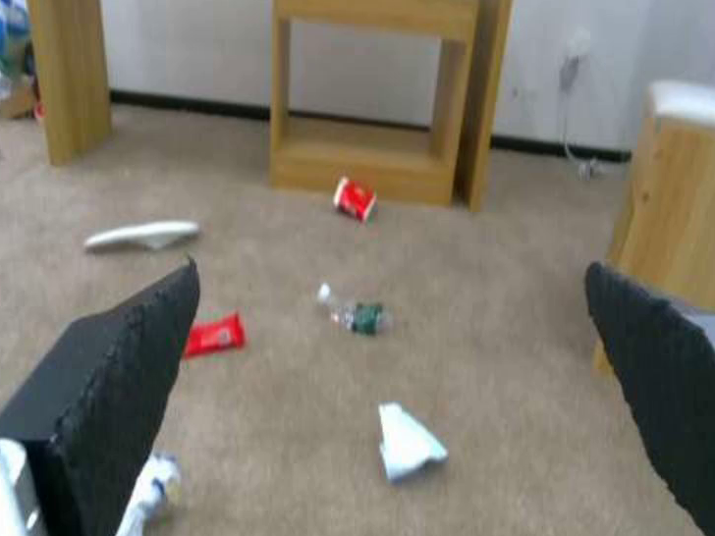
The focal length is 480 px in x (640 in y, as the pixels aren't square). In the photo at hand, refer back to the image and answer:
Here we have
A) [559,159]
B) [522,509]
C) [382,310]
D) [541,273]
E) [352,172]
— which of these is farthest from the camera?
[559,159]

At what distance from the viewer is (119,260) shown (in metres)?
1.105

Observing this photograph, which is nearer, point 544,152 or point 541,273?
point 541,273

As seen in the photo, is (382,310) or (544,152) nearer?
(382,310)

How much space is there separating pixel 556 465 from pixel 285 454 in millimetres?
445

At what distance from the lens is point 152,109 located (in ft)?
6.780

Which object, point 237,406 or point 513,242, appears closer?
point 237,406

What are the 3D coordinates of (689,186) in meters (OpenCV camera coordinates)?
(0.580, -0.108, 0.823)

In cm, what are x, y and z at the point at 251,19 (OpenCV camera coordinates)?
(-44.1, -77.7, 197.4)

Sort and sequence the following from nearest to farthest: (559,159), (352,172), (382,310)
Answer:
1. (382,310)
2. (352,172)
3. (559,159)

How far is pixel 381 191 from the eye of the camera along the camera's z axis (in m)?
1.533

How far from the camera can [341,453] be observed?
0.749 meters

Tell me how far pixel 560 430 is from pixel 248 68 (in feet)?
5.552

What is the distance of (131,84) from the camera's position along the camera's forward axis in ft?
6.716

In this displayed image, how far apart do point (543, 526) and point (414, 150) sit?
1160 mm

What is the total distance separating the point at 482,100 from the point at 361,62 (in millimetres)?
714

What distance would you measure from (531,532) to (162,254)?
3.024 feet

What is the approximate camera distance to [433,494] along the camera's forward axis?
70.7 centimetres

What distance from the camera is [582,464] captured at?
0.782 meters

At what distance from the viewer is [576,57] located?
200.8 centimetres

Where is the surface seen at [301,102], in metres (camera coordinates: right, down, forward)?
(-0.248, -0.541, 2.069)

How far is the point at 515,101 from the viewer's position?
2.081 meters

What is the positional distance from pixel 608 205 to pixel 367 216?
956 mm
